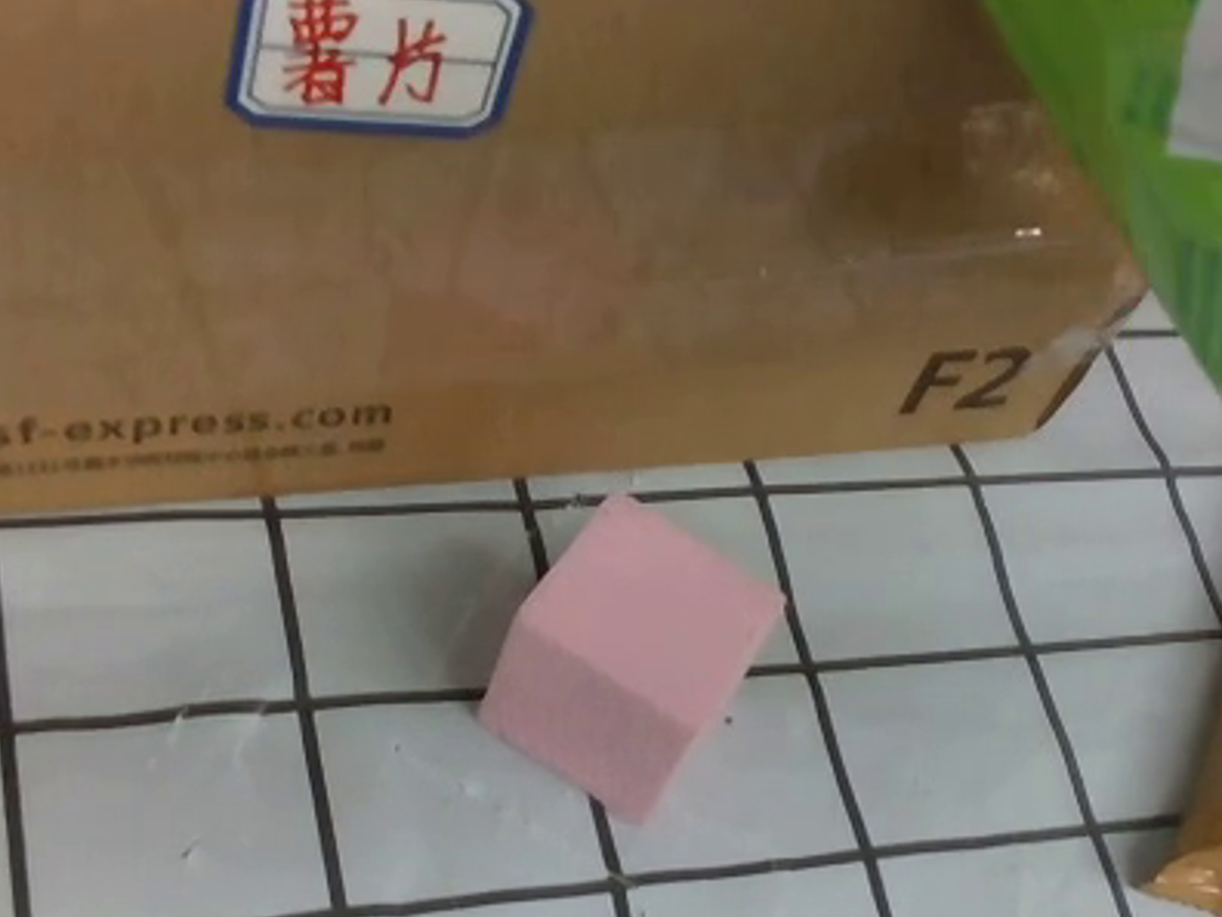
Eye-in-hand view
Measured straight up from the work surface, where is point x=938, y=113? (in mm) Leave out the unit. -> 102
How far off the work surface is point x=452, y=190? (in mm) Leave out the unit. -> 86
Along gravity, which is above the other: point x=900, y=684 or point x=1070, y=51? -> point x=1070, y=51
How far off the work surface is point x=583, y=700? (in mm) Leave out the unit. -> 26
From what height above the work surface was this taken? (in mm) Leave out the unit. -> 289
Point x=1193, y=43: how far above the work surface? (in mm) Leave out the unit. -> 172
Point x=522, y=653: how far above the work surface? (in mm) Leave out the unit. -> 28
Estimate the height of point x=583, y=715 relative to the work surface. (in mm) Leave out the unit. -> 22
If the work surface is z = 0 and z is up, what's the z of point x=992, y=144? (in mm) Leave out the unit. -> 95
